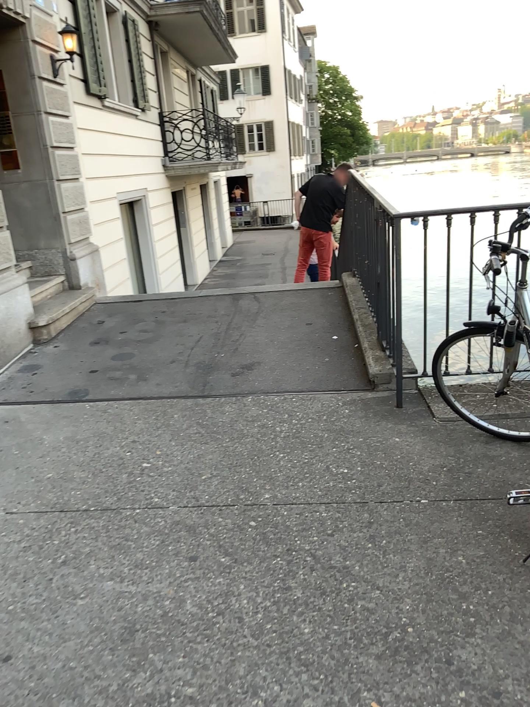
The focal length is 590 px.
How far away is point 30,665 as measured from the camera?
179 cm

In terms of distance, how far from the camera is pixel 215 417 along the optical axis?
11.6ft

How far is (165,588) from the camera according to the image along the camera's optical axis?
2080 mm

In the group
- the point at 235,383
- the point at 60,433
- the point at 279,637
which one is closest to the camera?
the point at 279,637

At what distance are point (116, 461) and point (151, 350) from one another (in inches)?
67.7

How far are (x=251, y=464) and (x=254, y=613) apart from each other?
1.03 metres

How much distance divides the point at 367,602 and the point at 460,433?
1.36m

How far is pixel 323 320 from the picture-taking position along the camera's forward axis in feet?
16.4

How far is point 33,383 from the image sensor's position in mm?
4195

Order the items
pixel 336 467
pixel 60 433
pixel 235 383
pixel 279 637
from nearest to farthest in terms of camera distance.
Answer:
pixel 279 637, pixel 336 467, pixel 60 433, pixel 235 383

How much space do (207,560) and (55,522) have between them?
750mm

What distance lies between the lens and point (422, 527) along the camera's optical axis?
7.65 ft

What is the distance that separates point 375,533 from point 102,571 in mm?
1056

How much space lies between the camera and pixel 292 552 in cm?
223

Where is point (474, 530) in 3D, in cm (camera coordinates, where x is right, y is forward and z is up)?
(81, 229, -70)

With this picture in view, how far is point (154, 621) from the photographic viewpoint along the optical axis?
1.93m

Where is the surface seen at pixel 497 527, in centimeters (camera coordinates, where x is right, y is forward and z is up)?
(90, 230, -69)

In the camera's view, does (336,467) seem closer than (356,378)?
Yes

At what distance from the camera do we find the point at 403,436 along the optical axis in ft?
10.2

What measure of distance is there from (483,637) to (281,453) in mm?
1409

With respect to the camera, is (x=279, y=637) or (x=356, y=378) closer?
(x=279, y=637)

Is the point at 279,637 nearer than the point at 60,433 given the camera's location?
Yes

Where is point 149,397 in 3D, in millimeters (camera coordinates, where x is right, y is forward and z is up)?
(-769, 3863, -304)
